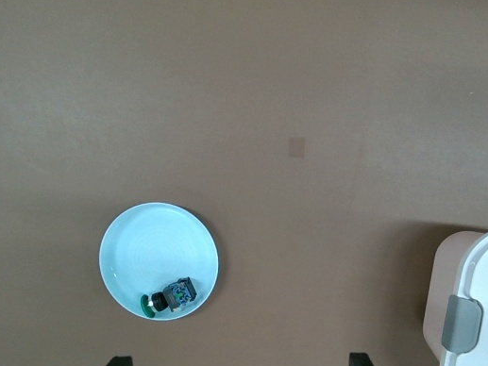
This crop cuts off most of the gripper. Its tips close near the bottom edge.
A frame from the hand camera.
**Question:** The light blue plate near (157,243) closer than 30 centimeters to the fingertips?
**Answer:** No.

